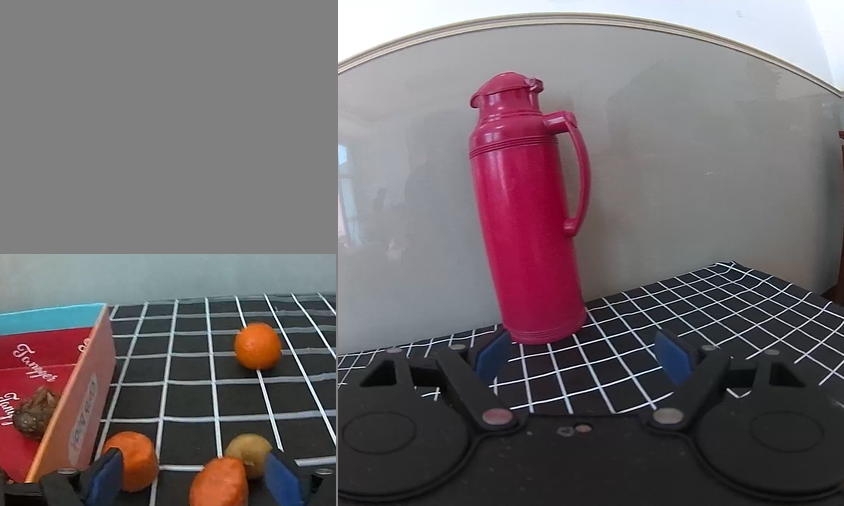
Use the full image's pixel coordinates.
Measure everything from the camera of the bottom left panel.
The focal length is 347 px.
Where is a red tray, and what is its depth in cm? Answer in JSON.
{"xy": [83, 395], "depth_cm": 19.6}
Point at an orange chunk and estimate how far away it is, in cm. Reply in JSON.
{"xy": [219, 492], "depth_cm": 15.7}
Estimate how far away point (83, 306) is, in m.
0.279
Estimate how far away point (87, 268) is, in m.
0.454
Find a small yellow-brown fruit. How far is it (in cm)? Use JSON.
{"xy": [248, 454], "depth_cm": 17.8}
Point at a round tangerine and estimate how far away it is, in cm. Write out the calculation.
Position in the image: (257, 345)
Opposite edges: (233, 346), (282, 346)
Span in pixels = 282 - 233 = 49 px
Physical span ~ 4.1 cm
Depth = focal length * physical span / span in pixels = 347 * 4.1 / 49 = 29.0 cm
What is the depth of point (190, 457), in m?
0.207
